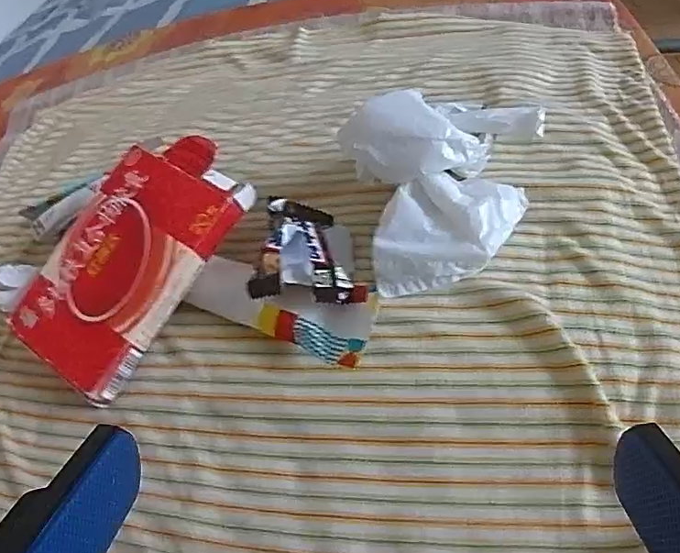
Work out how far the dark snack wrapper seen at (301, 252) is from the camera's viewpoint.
I'd estimate 28.7 cm.
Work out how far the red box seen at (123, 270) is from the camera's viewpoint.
I'd estimate 29.5 cm.
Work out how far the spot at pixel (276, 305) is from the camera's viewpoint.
I'd estimate 28.2 cm.
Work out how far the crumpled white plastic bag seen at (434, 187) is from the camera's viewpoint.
I'd estimate 29.6 cm.
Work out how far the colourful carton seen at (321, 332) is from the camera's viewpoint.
I'd estimate 27.0 cm.
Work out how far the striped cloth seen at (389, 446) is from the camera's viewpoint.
I'd estimate 24.4 cm.
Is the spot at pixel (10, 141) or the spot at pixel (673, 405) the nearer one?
The spot at pixel (673, 405), I think.
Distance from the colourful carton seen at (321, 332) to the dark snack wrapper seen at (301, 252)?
4.4 cm or so.
